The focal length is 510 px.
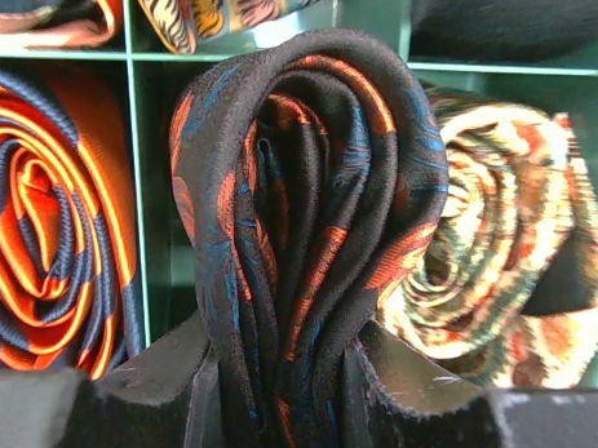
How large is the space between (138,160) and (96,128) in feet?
0.04

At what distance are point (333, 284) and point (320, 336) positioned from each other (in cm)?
1.2

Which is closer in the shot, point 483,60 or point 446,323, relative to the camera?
point 483,60

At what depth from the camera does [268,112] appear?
93mm

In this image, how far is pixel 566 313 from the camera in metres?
0.14

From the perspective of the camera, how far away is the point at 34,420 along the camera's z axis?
0.03 metres

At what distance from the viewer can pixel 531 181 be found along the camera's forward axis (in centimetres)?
14.0

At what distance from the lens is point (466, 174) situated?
150mm

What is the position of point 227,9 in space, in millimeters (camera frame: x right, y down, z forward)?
(-21, -64, 152)

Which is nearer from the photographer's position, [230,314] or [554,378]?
[230,314]

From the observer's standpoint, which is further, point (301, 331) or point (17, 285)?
point (17, 285)

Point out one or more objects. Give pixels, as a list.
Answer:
- rolled tie (8, 220)
- black tie (305, 258)

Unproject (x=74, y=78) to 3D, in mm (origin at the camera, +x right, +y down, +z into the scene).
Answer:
(-53, -34, 118)

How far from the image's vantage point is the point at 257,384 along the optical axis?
0.297ft

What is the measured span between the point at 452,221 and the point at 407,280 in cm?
2.3

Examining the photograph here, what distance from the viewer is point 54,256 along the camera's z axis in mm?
147

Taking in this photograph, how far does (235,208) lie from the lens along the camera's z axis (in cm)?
8.2
